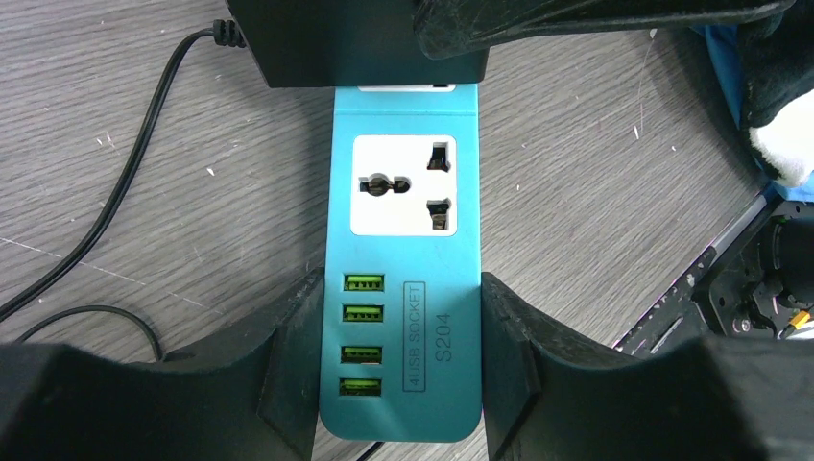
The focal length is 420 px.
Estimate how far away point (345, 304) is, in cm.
12.6
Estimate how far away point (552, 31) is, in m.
0.10
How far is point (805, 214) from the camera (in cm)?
32.7
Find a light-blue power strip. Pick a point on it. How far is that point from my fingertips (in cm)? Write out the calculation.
Where the fingertips would meet: at (399, 283), depth ~ 14.9 cm
Light-blue power strip: at (399, 386), depth ~ 12.3 cm
Forward = object depth - fingertip depth = 12.3 - 14.9 = -2.6 cm
Right of the fingertips ~ 0.0 cm
Down from the fingertips ~ 2.8 cm
Straight-line distance = sqrt(forward**2 + right**2 + down**2) = sqrt((-2.6)**2 + 0.0**2 + 2.8**2) = 3.8 cm
